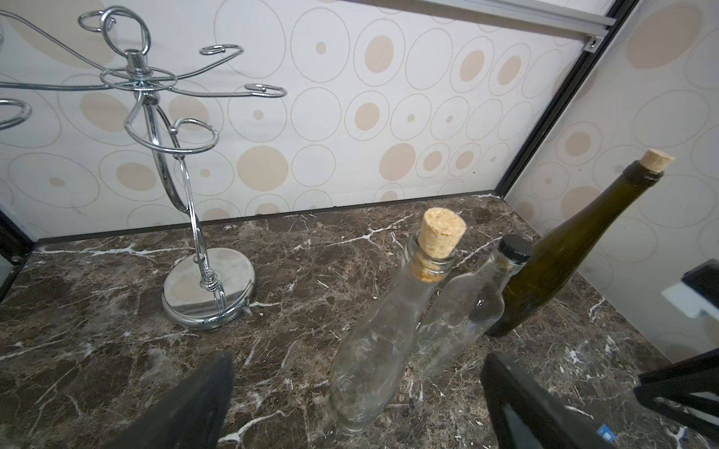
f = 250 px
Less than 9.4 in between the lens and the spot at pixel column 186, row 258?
No.
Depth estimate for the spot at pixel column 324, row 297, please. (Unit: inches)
18.5 in.
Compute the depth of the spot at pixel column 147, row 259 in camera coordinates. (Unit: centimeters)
46.2 cm.
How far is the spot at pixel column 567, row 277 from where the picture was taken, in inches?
14.0 in.
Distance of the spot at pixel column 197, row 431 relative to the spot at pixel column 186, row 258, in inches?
17.9 in.
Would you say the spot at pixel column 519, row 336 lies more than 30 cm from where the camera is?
Yes.
